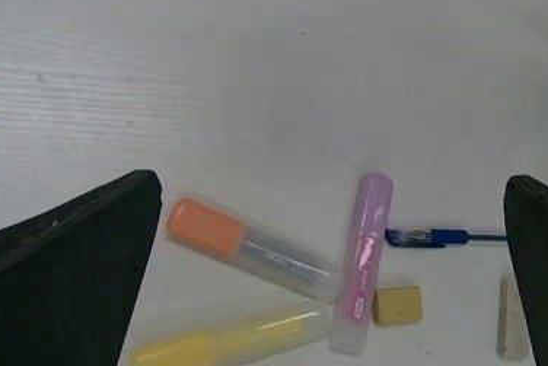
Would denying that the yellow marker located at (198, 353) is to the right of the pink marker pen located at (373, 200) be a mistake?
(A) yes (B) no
(B) no
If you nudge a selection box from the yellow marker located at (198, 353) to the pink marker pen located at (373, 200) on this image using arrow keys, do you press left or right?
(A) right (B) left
(A) right
